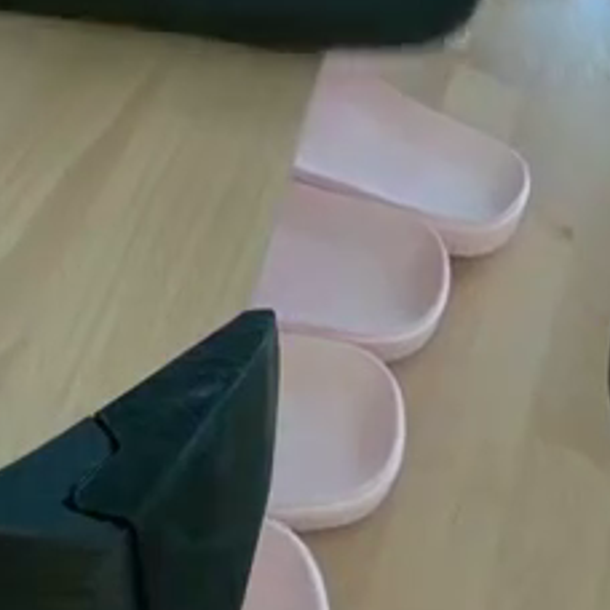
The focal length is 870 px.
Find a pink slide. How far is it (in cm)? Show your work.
Position in the image: (341, 394)
Opposite edges: (332, 525), (346, 347)
Apparent size = √((346 - 332)² + (525 - 347)²) = 179 px
Actual size ≈ 7.4 cm
Distance from the camera = focal length · actual size / apparent size = 870 · 7.4 / 179 = 36.0 cm
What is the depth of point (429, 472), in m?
0.365
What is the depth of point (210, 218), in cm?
25.3
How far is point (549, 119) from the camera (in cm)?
53.8
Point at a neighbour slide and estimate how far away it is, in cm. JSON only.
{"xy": [386, 151], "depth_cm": 46.0}
